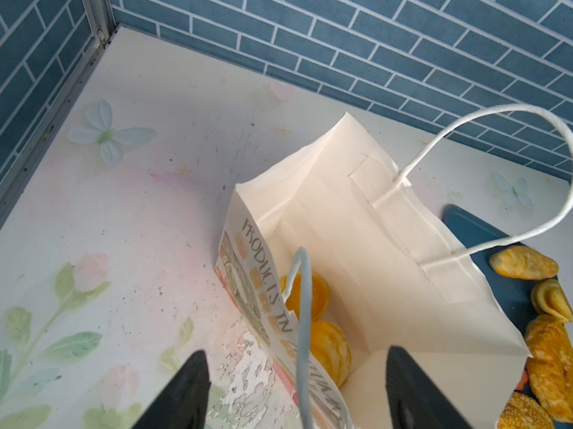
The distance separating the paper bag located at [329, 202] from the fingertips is 8 inches.
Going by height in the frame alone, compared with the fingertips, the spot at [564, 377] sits lower.
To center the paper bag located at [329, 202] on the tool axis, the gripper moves 1 inch right and 2 inches down.
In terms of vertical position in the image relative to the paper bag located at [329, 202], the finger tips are further down.
